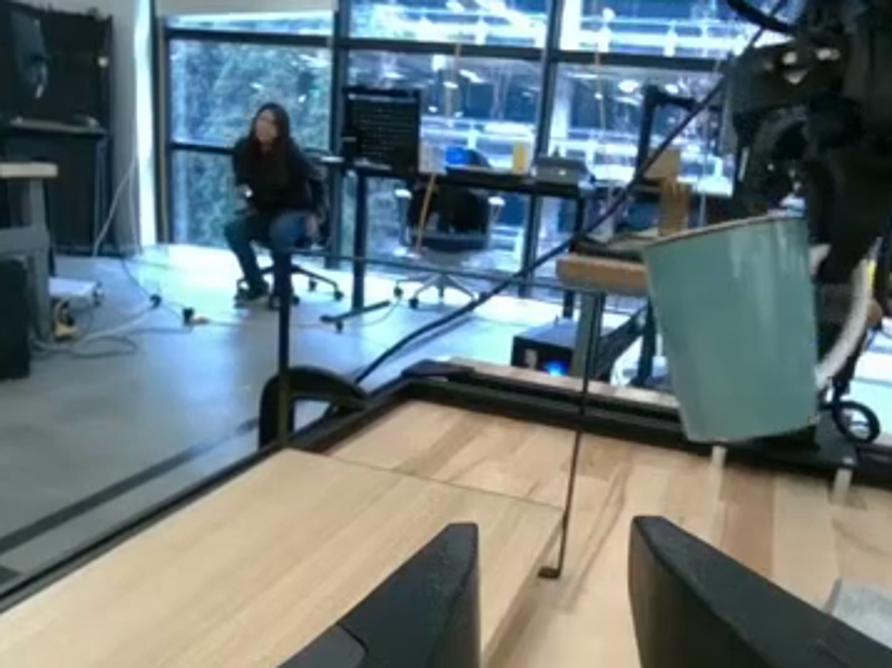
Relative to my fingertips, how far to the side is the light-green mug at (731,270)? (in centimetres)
Right: 12.7cm
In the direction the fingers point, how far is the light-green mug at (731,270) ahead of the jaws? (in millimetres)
341mm
